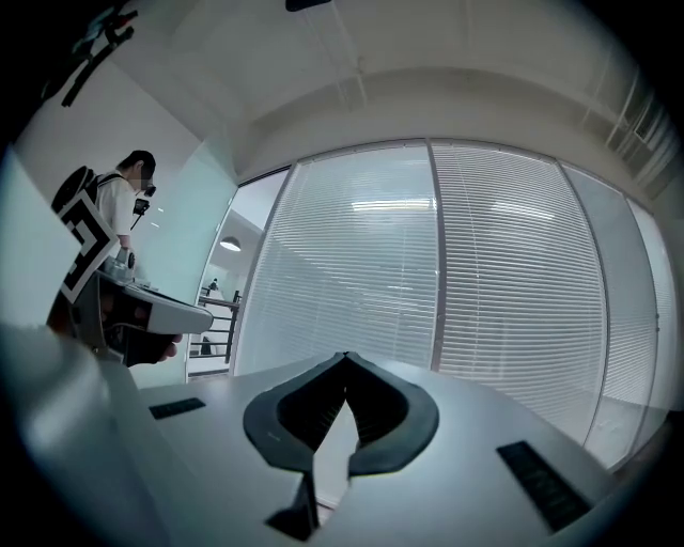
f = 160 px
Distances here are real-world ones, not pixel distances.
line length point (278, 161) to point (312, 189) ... 71 cm
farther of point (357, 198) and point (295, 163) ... Point (295, 163)
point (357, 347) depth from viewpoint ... 65 cm
